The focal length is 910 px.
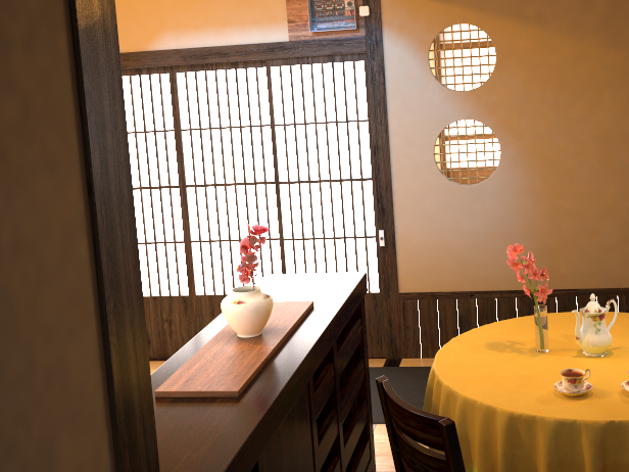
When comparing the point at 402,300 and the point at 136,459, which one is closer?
the point at 136,459

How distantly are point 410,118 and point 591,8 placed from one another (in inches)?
50.9

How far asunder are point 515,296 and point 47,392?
4.37 meters

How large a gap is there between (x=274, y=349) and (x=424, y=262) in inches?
110

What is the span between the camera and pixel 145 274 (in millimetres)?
8587

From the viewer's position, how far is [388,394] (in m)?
2.78

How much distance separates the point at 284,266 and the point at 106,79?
4.16m

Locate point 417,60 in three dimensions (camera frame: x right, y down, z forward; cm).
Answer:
(64, -110, 559)

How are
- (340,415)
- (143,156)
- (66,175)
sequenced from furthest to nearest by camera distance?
(143,156)
(340,415)
(66,175)

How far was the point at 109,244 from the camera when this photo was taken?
196 centimetres

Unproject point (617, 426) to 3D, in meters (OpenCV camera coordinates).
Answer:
(1.02, 0.64, 3.06)

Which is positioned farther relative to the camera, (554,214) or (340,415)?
(554,214)

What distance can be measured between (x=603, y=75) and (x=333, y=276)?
2316 millimetres

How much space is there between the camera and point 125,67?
6026 millimetres

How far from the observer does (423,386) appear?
545 centimetres

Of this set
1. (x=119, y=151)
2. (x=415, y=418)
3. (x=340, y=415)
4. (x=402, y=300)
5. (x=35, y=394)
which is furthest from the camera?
(x=402, y=300)

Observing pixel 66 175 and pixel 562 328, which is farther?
pixel 562 328

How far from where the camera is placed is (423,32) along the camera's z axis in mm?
5543

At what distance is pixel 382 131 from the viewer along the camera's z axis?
572 cm

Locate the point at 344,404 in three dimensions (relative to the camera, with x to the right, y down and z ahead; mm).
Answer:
(128, 689, 3807)

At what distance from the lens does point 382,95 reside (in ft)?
18.6

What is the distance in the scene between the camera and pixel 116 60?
2002 millimetres

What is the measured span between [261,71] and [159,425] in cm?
559
